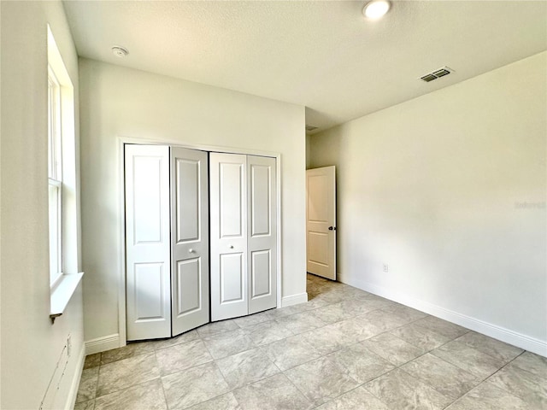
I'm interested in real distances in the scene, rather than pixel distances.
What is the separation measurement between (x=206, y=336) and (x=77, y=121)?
2.41m

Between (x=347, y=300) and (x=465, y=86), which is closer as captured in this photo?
(x=465, y=86)

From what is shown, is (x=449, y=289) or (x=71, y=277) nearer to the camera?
(x=71, y=277)

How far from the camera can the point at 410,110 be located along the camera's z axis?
3.48 meters

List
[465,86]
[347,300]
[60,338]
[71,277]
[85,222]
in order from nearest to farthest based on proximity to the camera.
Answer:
[60,338]
[71,277]
[85,222]
[465,86]
[347,300]

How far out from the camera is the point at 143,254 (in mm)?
2621

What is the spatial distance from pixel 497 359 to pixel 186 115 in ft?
12.7

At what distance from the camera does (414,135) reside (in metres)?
3.43

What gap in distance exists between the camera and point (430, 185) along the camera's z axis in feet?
10.7

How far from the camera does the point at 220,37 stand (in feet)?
7.09

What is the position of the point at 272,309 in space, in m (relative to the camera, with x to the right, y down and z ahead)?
(-0.02, 1.39, 3.44)

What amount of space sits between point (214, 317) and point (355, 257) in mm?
2463

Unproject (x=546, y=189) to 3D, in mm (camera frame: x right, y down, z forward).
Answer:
(2499, -145, 2373)

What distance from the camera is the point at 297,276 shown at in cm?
367

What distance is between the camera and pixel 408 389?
194 centimetres

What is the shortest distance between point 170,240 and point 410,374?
247 cm

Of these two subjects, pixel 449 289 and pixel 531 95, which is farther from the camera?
pixel 449 289

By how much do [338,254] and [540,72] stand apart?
11.1 feet

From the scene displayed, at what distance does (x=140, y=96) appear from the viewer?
2670mm

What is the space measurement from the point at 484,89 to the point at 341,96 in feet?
4.93

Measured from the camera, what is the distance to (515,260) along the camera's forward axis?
2.57 meters

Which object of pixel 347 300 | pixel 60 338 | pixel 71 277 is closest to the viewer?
pixel 60 338

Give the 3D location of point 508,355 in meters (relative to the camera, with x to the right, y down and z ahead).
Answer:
(2.16, 1.39, 2.39)
